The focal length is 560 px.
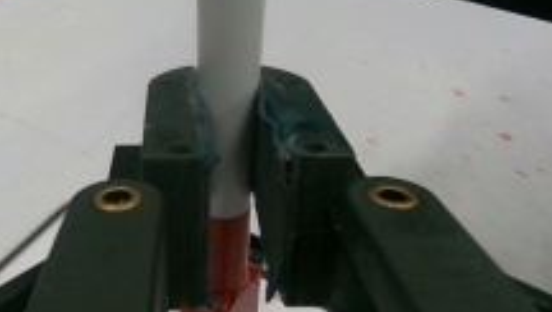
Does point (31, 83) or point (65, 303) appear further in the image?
point (31, 83)

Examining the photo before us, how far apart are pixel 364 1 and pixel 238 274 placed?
34.4cm

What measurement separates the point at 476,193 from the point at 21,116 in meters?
0.22

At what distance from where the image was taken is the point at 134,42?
1.074ft

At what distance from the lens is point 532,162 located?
295 millimetres

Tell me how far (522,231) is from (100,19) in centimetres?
26.2

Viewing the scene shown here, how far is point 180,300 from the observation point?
0.08 metres

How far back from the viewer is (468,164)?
28.6 centimetres

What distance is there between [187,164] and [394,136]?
23.2cm

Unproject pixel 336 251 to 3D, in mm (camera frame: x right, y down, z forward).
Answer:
(8, 13, 78)

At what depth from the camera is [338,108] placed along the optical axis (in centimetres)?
30.4

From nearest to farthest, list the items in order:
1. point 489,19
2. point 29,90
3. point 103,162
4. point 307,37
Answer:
point 103,162 < point 29,90 < point 307,37 < point 489,19

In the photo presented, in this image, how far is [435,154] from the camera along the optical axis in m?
0.29

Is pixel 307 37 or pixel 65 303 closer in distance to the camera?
pixel 65 303

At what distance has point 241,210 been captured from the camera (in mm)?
95

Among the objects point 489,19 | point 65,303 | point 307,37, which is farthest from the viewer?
point 489,19

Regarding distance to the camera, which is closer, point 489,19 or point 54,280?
point 54,280

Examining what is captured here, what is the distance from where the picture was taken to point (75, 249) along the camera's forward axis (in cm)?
6.0

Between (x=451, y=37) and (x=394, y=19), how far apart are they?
0.04 metres

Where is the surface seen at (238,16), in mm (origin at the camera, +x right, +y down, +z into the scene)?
(-6, -21, 82)

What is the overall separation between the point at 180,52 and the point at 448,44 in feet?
0.57

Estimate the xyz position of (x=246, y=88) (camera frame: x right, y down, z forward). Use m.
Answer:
(-0.005, -0.010, 0.085)

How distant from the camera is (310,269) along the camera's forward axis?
7.9 cm
